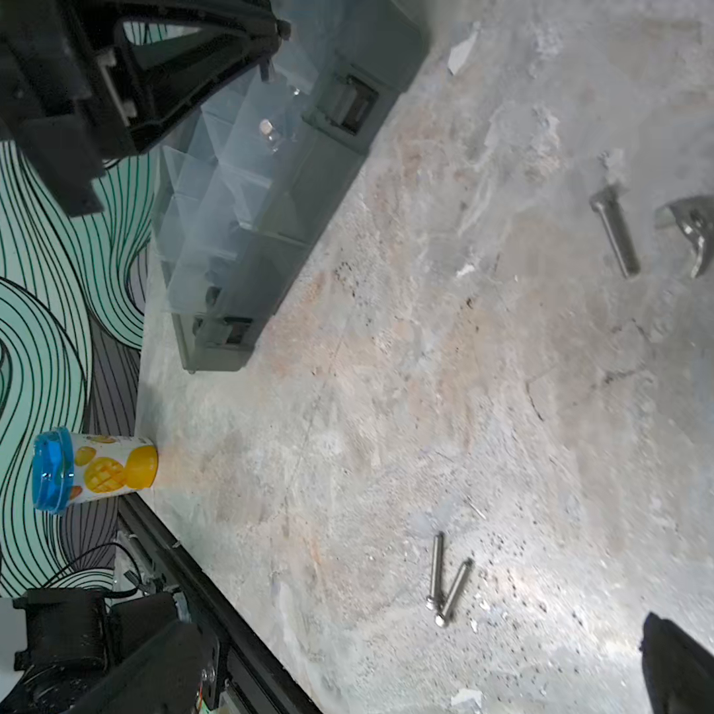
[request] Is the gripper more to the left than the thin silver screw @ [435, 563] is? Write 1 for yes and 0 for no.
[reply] 1
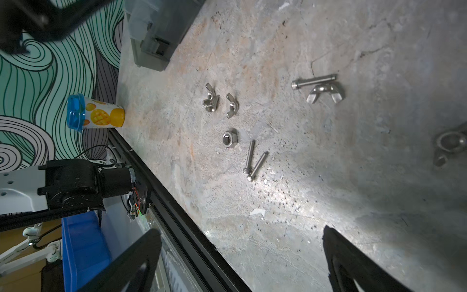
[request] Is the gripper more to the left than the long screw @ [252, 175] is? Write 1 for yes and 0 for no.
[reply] 1
